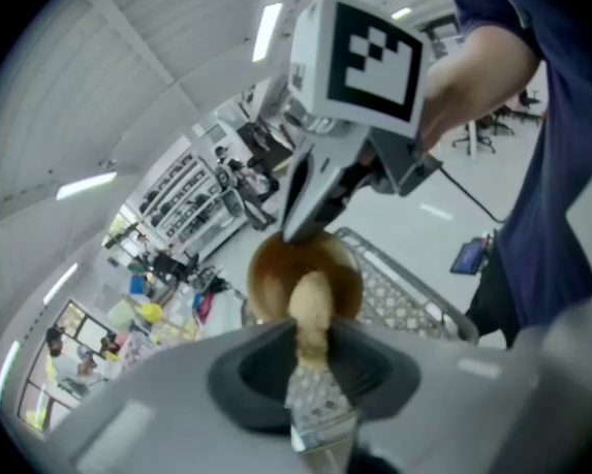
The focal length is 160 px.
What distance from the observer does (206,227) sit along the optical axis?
3.25 meters

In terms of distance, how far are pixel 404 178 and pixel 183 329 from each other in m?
0.86

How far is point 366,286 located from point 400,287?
101mm

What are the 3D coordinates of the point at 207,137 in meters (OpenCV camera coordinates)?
(-2.552, -2.806, 3.740)

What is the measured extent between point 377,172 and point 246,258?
96.67 inches

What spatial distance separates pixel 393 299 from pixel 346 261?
327mm

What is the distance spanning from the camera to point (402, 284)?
0.38m

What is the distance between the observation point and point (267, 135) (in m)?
4.52

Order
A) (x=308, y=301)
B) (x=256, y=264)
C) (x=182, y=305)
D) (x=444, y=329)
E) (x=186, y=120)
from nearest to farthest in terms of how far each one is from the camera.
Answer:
(x=308, y=301) < (x=256, y=264) < (x=444, y=329) < (x=182, y=305) < (x=186, y=120)

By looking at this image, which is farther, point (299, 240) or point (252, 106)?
point (252, 106)

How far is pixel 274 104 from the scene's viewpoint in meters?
4.19

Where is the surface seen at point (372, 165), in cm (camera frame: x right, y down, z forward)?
(6.0, -5.7, 10.9)

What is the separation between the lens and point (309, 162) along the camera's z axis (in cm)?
12.4

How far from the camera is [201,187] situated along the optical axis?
2950 mm

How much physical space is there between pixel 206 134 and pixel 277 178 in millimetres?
3012

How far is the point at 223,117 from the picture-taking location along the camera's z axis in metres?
3.72

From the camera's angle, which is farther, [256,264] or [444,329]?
[444,329]

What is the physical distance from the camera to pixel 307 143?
5.14 inches

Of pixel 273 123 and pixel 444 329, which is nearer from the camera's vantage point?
pixel 444 329

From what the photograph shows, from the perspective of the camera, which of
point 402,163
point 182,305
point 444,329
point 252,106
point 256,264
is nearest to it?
point 402,163

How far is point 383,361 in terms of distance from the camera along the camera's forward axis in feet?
0.16

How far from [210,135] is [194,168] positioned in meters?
1.78

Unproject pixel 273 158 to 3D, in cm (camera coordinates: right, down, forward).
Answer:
(-73.8, -246.7, 462.2)
